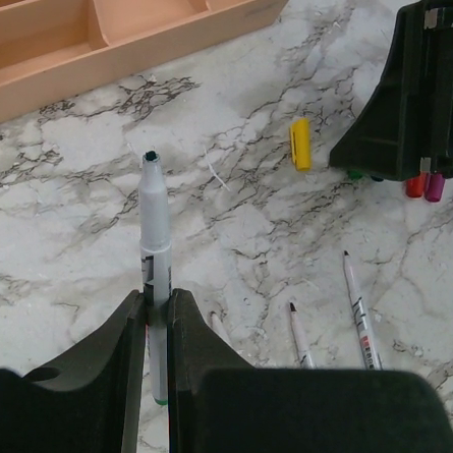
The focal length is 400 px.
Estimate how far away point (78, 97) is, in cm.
28.7
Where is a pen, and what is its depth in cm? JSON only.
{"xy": [152, 190], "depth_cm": 11.1}
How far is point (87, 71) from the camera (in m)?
0.266
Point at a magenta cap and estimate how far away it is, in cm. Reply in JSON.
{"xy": [431, 197], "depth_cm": 34.1}
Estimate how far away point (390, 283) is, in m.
0.324
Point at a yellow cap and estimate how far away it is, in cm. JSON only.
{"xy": [299, 131], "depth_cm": 31.6}
